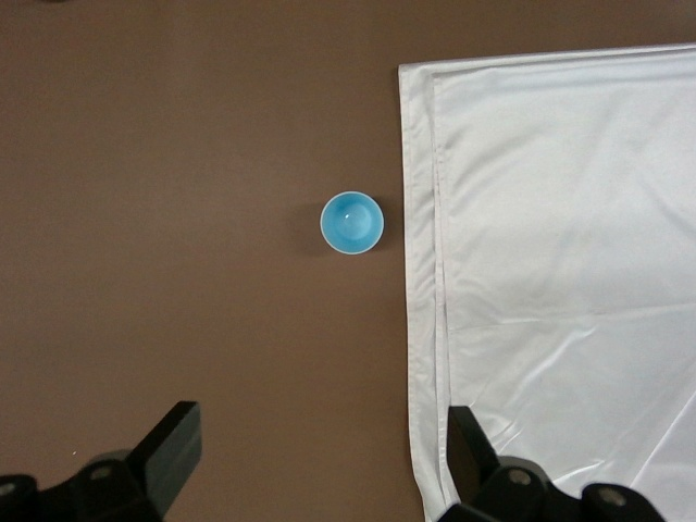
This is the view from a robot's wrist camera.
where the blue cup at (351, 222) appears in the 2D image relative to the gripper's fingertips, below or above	above
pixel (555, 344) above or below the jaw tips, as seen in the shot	above
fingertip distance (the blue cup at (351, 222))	43.6cm
